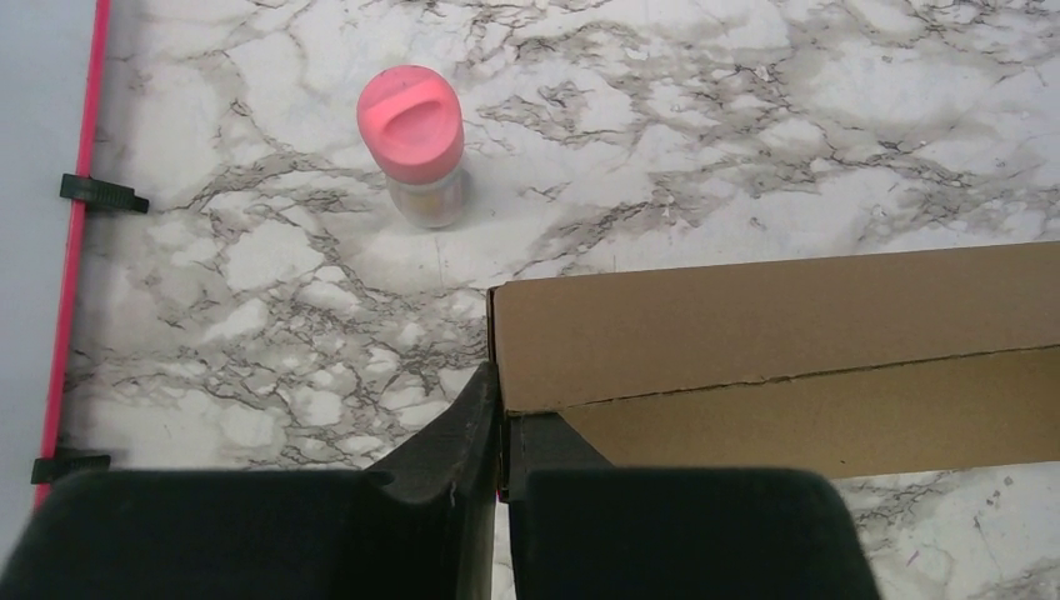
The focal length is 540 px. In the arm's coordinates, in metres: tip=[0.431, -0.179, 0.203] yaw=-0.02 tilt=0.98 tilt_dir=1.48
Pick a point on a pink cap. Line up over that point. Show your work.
Pink cap: pixel (410, 121)
Going straight down, the gripper lands at: (491, 367)
Gap right in the picture ~ -0.035 m
Gap up in the picture ~ 0.097 m
Picture right, in the arm's axes = (cos(yaw), sin(yaw)) = (cos(-0.02), sin(-0.02)) = (1.000, -0.020)
Picture up, in the arm's axes = (-sin(yaw), cos(yaw)) = (0.020, 1.000)
Move = gap right * picture right + gap up * picture up = -0.035 * (1.000, -0.020) + 0.097 * (0.020, 1.000) = (-0.033, 0.098) m
Target = tip + move = (0.431, -0.179) + (-0.033, 0.098) = (0.398, -0.081) m
Distance to move = sqrt((-0.033)**2 + 0.098**2) = 0.103 m
Lined up before moving (within 0.02 m)? 0.103 >= 0.02, so no
